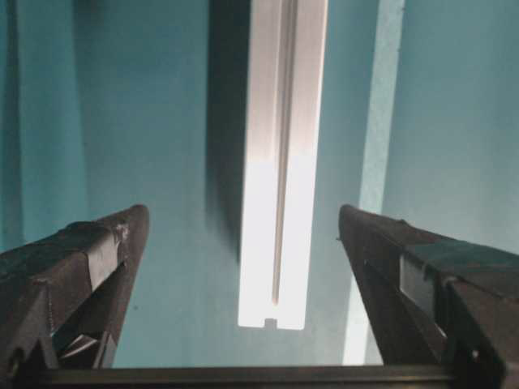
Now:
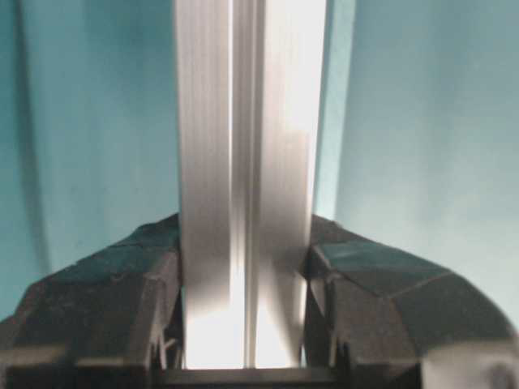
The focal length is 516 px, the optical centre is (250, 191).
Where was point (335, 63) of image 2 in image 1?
[379, 71]
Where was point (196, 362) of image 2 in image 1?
out of view
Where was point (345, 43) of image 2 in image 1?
[393, 46]
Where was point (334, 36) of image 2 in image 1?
[379, 37]
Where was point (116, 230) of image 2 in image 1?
hidden
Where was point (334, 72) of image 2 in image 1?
[378, 82]
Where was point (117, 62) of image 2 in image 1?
[110, 66]
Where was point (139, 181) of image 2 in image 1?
hidden
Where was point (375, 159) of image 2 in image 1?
[427, 191]
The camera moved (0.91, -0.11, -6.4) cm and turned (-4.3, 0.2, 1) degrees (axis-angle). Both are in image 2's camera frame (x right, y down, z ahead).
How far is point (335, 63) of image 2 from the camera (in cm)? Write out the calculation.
Same point in image 1: (379, 71)
Lens distortion: small
Corrected for the turn = (379, 71) rotated by (4.3, -0.2, -1) degrees = (377, 27)
Parallax in x = 377 - 335 = 42 px
Pixels from centre = 377 - 250 = 127 px
Depth = (focal length * move right - pixels from centre * move ahead) / parallax = (516 * 0.91 - 127 * (-6.4)) / 42 = (469.56 - (-812.8)) / 42 = 1282.36 / 42 = 30.5 cm
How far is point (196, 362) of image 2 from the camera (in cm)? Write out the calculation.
Same point in image 1: out of view, so can't triangulate
Depth by eye: about 12.8 cm
